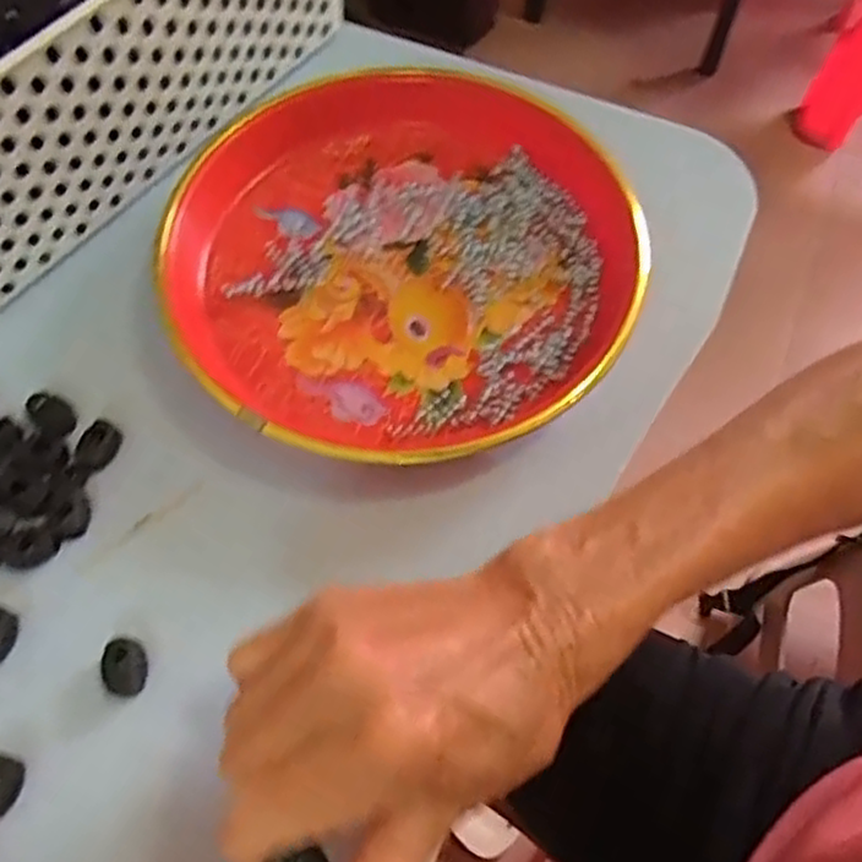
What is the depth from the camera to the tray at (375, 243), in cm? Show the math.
Edges: (157, 265), (650, 265)
True size across the view ≈ 23.3 cm
Apparent size = 650 - 157 = 493 px
Focal length ≈ 810 px
Depth = focal length * true size / apparent size = 810 * 23.3 / 493 = 38.3 cm
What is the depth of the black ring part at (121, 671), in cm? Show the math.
Edges: (124, 637), (124, 698)
True size across the view ≈ 2.3 cm
Apparent size = 698 - 637 = 61 px
Depth = focal length * true size / apparent size = 810 * 2.3 / 61 = 30.5 cm
